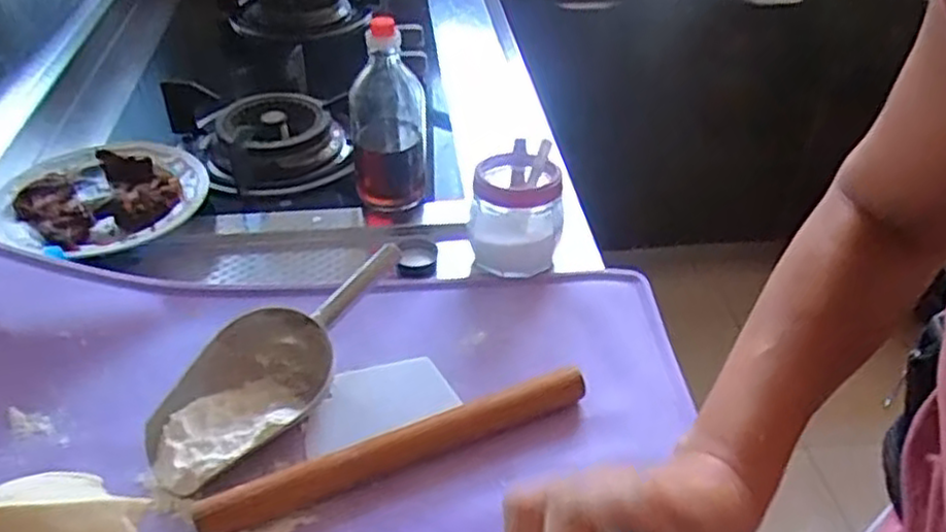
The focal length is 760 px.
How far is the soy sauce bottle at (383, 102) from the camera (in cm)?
74.0
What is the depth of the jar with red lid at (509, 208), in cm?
70.8
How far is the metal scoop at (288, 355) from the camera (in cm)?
57.9
